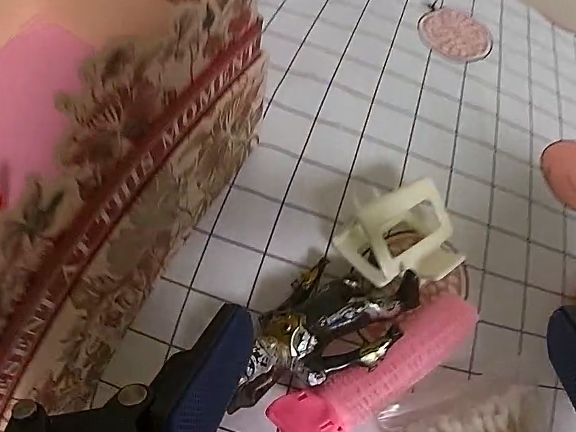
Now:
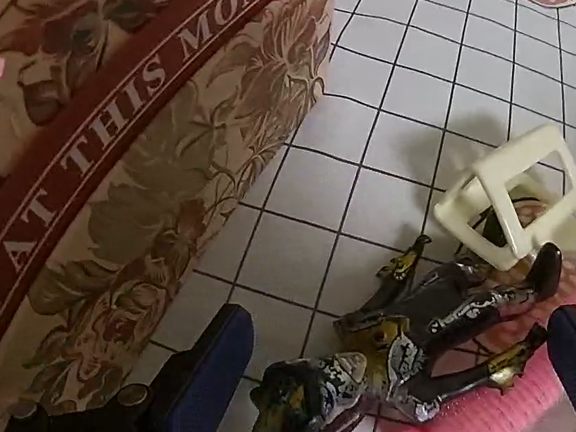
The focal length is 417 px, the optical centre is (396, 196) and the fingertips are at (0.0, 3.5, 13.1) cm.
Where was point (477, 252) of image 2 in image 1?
[362, 272]
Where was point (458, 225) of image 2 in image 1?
[349, 252]
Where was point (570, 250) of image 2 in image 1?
[427, 275]
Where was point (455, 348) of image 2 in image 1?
[340, 338]
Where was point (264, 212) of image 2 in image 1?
[212, 236]
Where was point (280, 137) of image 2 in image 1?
[225, 180]
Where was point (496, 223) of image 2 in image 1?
[372, 254]
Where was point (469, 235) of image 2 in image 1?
[357, 260]
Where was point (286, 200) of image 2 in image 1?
[227, 228]
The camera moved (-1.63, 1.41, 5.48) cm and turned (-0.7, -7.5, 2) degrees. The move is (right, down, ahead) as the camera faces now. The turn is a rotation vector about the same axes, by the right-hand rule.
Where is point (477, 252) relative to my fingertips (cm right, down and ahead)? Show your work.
In image 1: (362, 272)
Lens distortion: small
Without the rotation = (362, 272) rotated by (0.7, 7.5, -2) degrees = (419, 267)
Parallax in x = 419 - 477 = -58 px
Pixels from centre = 419 - 396 = 23 px
Depth = (focal length * move right - pixels from centre * move ahead) / parallax = (417 * (-1.63) - 23 * 5.48) / (-58) = (-679.71 - 126.04) / (-58) = -805.75 / (-58) = 13.9 cm
Right of the camera = (x - centre x) * depth / focal length = (477 - 396) * 13.9 / 417 = 2.7 cm
Down from the camera = (y - centre y) * depth / focal length = (252 - 196) * 13.9 / 417 = 1.9 cm
From the fingertips = (right, down, depth) - fingertips = (2.7, 1.9, 13.9) - (0.0, 3.5, 13.1) = (2.7, -1.6, 0.8) cm
Is that point where the fingertips would close? maybe
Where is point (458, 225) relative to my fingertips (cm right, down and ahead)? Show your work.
In image 1: (349, 252)
Lens distortion: small
Without the rotation = (349, 252) rotated by (0.7, 7.5, -2) degrees = (406, 247)
Parallax in x = 406 - 458 = -52 px
Pixels from centre = 406 - 396 = 10 px
Depth = (focal length * move right - pixels from centre * move ahead) / parallax = (417 * (-1.63) - 10 * 5.48) / (-52) = (-679.71 - 54.8) / (-52) = -734.51 / (-52) = 14.1 cm
Right of the camera = (x - centre x) * depth / focal length = (458 - 396) * 14.1 / 417 = 2.1 cm
Down from the camera = (y - centre y) * depth / focal length = (225 - 196) * 14.1 / 417 = 1.0 cm
From the fingertips = (right, down, depth) - fingertips = (2.1, 1.0, 14.1) - (0.0, 3.5, 13.1) = (2.1, -2.5, 1.0) cm
Is that point where the fingertips would close? no
